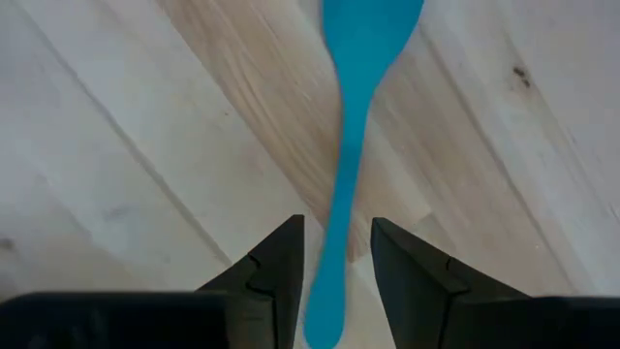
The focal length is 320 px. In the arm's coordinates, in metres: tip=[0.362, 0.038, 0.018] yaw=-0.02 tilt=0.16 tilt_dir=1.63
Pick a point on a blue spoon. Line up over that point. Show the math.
Blue spoon: pixel (350, 145)
Going straight down, the gripper lands at: (335, 207)
Gap right in the image ≈ 0.005 m
Gap up in the image ≈ 0.026 m
Image right, in the arm's axes = (cos(yaw), sin(yaw)) = (cos(-0.02), sin(-0.02)) = (1.000, -0.020)
Image up, in the arm's axes = (-sin(yaw), cos(yaw)) = (0.020, 1.000)
Move = gap right × image right + gap up × image up = 0.005 × (1.000, -0.020) + 0.026 × (0.020, 1.000) = (0.006, 0.026) m
New position = tip + move = (0.362, 0.038) + (0.006, 0.026) = (0.368, 0.064) m
Distance to move = √(0.006² + 0.026²) = 0.027 m
Already lined up (within 0.02 m)? 0.027 ≥ 0.02, so no
